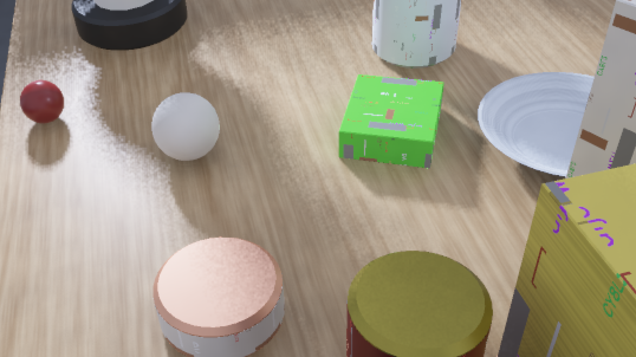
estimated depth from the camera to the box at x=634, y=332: 11.2 in
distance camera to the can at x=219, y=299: 17.6 in
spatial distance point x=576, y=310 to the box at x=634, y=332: 1.5 in
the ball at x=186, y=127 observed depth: 22.4 in
